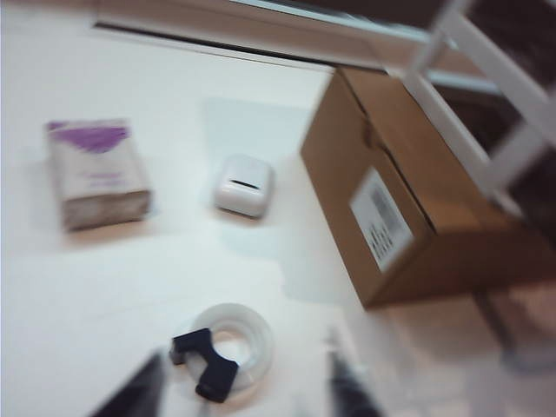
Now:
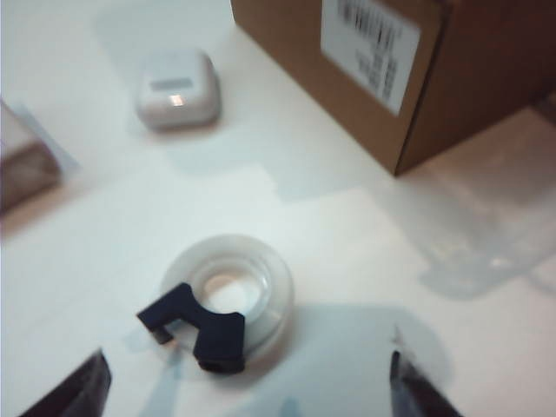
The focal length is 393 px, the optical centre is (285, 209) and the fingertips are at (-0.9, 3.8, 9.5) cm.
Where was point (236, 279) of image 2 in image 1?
[235, 339]
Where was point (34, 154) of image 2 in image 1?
[141, 197]
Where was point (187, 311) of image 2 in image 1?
[203, 348]
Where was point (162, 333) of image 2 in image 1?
[181, 356]
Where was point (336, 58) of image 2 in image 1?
[358, 217]
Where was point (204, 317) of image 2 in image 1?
[213, 357]
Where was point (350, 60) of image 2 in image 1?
[366, 224]
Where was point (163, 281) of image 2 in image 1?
[194, 321]
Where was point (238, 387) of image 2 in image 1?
[213, 413]
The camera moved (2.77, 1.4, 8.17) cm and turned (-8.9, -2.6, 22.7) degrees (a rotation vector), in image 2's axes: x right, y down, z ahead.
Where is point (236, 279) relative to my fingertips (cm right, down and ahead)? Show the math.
In image 1: (235, 339)
Lens distortion: small
With the camera's turn undone = (235, 339) rotated by (8.9, 2.6, -22.7) degrees = (294, 281)
Shift in x = 294 - 236 = 58 px
Pixels from centre = 294 - 285 = 9 px
Depth = (focal length · move right - pixels from centre · move ahead) / shift = (393 · 2.77 - 9 · 8.17) / 58 = (1088.61 - 73.53) / 58 = 1015.08 / 58 = 17.5 cm
Right of the camera = (x - centre x) · depth / focal length = (236 - 285) · 17.5 / 393 = -2.2 cm
Down from the camera = (y - centre y) · depth / focal length = (279 - 209) · 17.5 / 393 = 3.1 cm
From the fingertips = (right, down, depth) - fingertips = (-2.2, 3.1, 17.5) - (-0.9, 3.8, 9.5) = (-1.3, -0.7, 8.0) cm
Between the fingers? no
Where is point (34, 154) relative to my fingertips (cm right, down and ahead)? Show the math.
In image 1: (141, 197)
Lens distortion: small
With the camera's turn undone = (141, 197) rotated by (8.9, 2.6, -22.7) degrees = (154, 190)
Shift in x = 154 - 34 = 120 px
Pixels from centre = 154 - 285 = -131 px
Depth = (focal length · move right - pixels from centre · move ahead) / shift = (393 · 2.77 - (-131) · 8.17) / 120 = (1088.61 - (-1070.27)) / 120 = 2158.88 / 120 = 18.0 cm
Right of the camera = (x - centre x) · depth / focal length = (34 - 285) · 18.0 / 393 = -11.5 cm
Down from the camera = (y - centre y) · depth / focal length = (154 - 209) · 18.0 / 393 = -2.5 cm
From the fingertips = (right, down, depth) - fingertips = (-11.5, -2.5, 18.0) - (-0.9, 3.8, 9.5) = (-10.6, -6.3, 8.5) cm
Between the fingers? no
